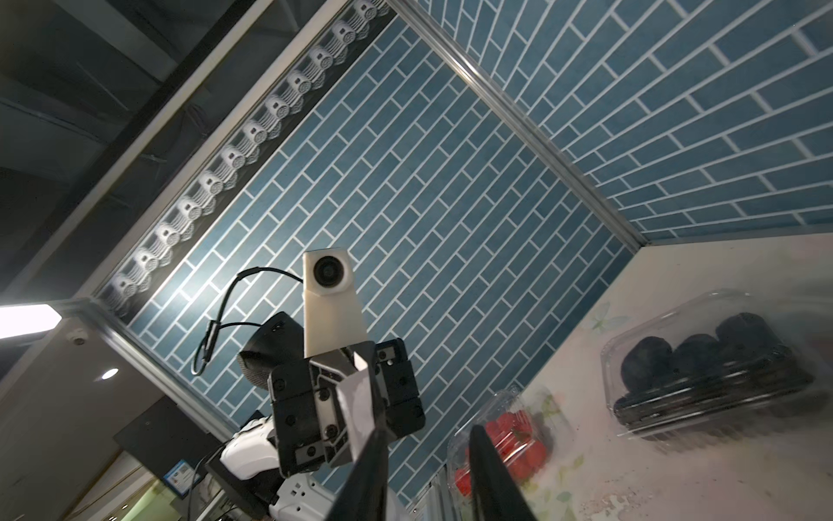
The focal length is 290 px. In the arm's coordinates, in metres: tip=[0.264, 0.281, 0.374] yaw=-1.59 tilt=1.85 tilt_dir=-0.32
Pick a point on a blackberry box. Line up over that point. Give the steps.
Blackberry box: pixel (704, 361)
Going straight down, the gripper lands: below the picture
Error right in the picture ≈ 0.187 m
Error up in the picture ≈ 0.250 m
Picture right, in the arm's axes = (cos(yaw), sin(yaw)) = (cos(-1.59), sin(-1.59)) = (-0.019, -1.000)
Picture up, in the arm's axes = (-sin(yaw), cos(yaw)) = (1.000, -0.019)
Move = error right × picture right + error up × picture up = 0.187 × (-0.019, -1.000) + 0.250 × (1.000, -0.019) = (0.246, -0.192) m
New position = tip + move = (0.264, 0.281) + (0.246, -0.192) = (0.510, 0.089) m
Distance to move = √(0.246² + (-0.192)²) = 0.312 m
Lined up before moving (within 0.02 m)? 0.312 ≥ 0.02, so no
